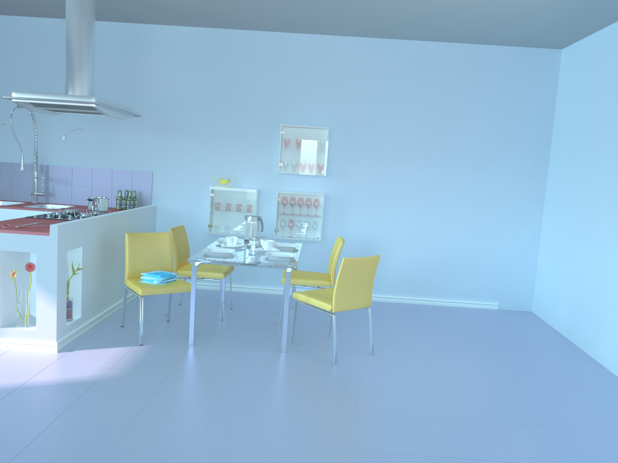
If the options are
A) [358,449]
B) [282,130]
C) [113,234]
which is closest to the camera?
[358,449]

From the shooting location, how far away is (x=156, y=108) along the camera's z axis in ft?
16.8

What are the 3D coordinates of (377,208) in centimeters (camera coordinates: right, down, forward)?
(66, -22, 517)

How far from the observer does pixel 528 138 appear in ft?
16.6

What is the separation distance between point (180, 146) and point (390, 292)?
98.0 inches

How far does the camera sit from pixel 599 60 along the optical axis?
13.8 ft

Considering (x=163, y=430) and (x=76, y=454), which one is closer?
(x=76, y=454)

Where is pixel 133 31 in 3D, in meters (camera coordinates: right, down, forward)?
(-1.66, -1.89, 5.04)

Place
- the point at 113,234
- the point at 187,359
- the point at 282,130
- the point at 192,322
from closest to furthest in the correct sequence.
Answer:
the point at 187,359 < the point at 192,322 < the point at 113,234 < the point at 282,130

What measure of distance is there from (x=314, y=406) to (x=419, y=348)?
1.33m

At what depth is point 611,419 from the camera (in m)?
2.90

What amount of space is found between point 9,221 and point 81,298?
0.73 metres

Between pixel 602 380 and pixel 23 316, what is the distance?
12.6 ft

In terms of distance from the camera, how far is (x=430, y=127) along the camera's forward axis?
507 centimetres

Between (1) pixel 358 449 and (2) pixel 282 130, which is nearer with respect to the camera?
(1) pixel 358 449

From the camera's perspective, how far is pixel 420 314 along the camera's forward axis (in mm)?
4862

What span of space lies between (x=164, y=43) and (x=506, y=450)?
4419 mm

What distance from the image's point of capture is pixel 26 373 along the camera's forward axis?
3.00 metres

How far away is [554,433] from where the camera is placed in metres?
2.69

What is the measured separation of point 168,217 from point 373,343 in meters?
2.46

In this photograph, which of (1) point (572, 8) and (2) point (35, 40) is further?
(2) point (35, 40)

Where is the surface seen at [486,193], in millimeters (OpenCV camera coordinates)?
(1699, -362, 5132)

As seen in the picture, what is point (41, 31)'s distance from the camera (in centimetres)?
506
